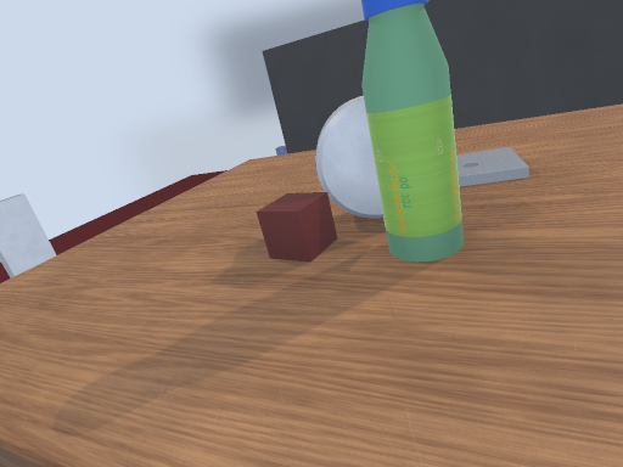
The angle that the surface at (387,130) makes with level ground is 90°.
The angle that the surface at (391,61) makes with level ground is 73°.
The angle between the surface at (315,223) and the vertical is 0°.
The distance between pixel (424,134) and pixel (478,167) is 0.154 m.
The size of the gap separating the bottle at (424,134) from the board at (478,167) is 0.079 m.
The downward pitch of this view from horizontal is 21°.
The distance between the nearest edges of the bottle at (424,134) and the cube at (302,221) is 0.041 m.
